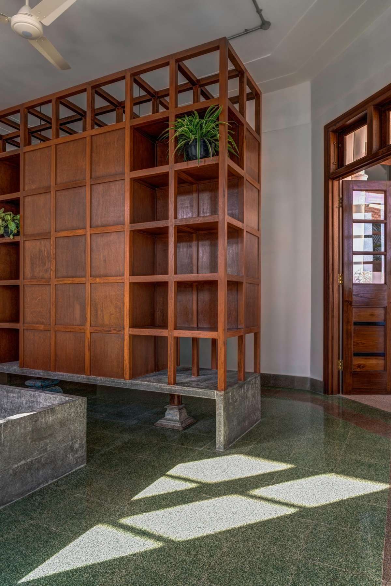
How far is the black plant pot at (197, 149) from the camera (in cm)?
301.0
